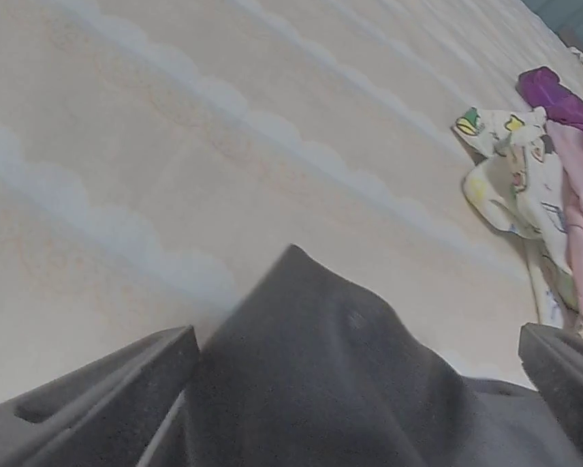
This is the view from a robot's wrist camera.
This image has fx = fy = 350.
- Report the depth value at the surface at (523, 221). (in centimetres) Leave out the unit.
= 19.8
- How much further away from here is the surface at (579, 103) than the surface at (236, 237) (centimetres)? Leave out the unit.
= 16.2
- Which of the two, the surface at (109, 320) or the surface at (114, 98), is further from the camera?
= surface at (114, 98)
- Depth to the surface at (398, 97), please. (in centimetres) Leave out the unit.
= 21.7
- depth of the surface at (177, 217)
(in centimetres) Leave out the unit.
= 12.7
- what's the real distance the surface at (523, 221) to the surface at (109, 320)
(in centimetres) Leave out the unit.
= 22.6
